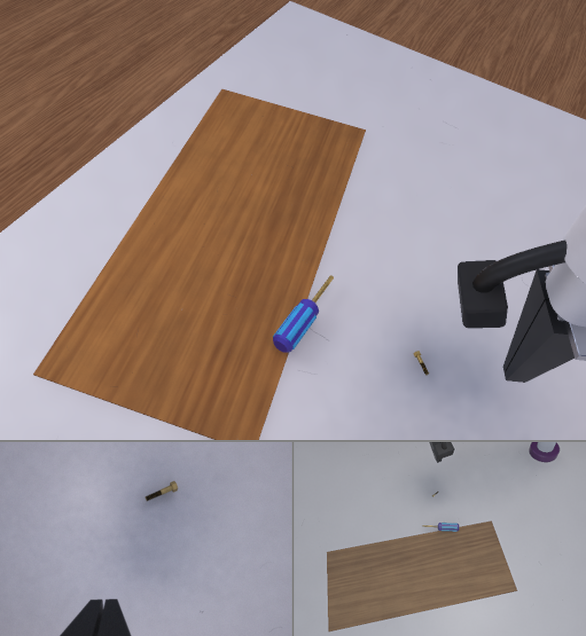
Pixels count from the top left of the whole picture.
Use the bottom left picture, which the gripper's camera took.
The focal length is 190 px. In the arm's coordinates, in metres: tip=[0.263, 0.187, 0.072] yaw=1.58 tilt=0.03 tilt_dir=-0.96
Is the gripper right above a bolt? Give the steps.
Bolt: pixel (162, 491)
Spot straight below the gripper: (114, 563)
Gap right in the image ≈ 0.038 m
Gap up in the image ≈ 0.057 m
Image right, in the arm's axes = (cos(yaw), sin(yaw)) = (cos(1.58), sin(1.58)) = (-0.009, 1.000)
Image up, in the arm's axes = (-sin(yaw), cos(yaw)) = (-1.000, -0.009)
Move = gap right × image right + gap up × image up = 0.038 × (-0.009, 1.000) + 0.057 × (-1.000, -0.009) = (-0.057, 0.037) m
Goal = tip + move = (0.263, 0.187) + (-0.057, 0.037) = (0.206, 0.224) m
Length of the move = √((-0.057)² + 0.037²) = 0.068 m
Lined up (within 0.02 m)? 0.068 ≥ 0.02, so no
